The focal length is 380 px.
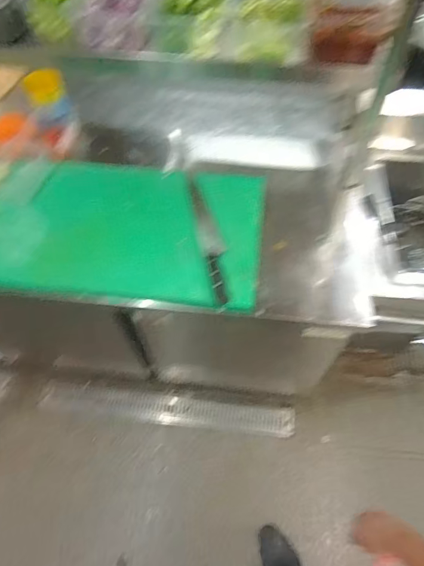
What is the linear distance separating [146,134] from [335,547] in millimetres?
1450

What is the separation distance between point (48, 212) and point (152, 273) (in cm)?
32.0

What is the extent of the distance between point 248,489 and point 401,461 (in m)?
0.565

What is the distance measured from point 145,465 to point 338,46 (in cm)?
137.3

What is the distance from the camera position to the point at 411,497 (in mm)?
1337

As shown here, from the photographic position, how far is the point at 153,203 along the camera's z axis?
37.78 inches

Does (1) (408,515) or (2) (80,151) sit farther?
(1) (408,515)

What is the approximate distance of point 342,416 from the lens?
139.4cm

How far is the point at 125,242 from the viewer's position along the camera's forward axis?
0.899m

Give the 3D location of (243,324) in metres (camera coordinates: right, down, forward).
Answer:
(0.121, 0.158, 1.461)

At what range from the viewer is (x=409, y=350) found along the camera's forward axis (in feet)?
4.757

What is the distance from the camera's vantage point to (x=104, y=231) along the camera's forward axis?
90.8 cm

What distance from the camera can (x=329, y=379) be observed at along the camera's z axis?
1415 millimetres

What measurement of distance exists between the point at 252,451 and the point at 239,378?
0.257 metres

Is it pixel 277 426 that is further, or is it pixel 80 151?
pixel 277 426

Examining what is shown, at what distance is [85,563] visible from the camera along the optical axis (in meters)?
1.233

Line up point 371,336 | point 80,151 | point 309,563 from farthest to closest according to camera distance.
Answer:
point 371,336
point 309,563
point 80,151

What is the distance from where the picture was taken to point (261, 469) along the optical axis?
1.356 metres

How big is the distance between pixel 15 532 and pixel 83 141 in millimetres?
1224

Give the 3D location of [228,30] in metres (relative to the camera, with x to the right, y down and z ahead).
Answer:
(0.036, -0.554, 0.824)

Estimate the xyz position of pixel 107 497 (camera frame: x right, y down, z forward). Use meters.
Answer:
(-0.354, 0.724, 1.322)

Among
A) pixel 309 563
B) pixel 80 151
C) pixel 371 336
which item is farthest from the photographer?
pixel 371 336

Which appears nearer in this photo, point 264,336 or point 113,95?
point 113,95
